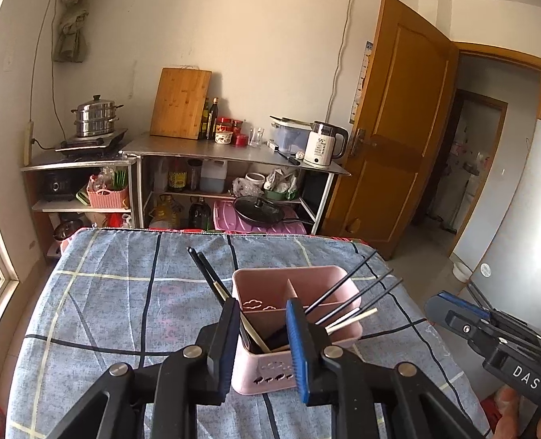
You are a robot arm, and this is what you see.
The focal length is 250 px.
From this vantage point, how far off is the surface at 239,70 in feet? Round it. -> approximately 4 ft
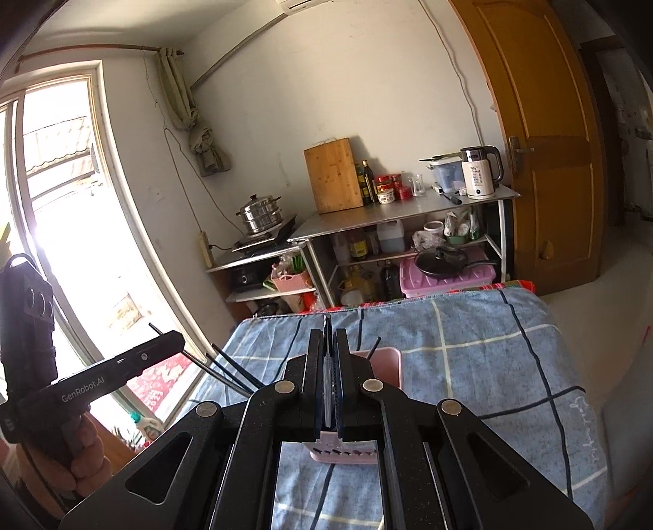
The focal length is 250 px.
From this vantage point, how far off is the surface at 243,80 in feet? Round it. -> approximately 4 ft
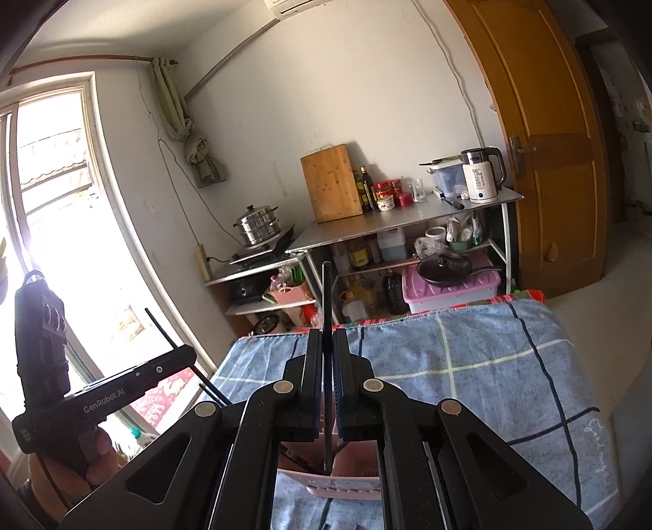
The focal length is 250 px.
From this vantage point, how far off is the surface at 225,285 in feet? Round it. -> approximately 5 ft
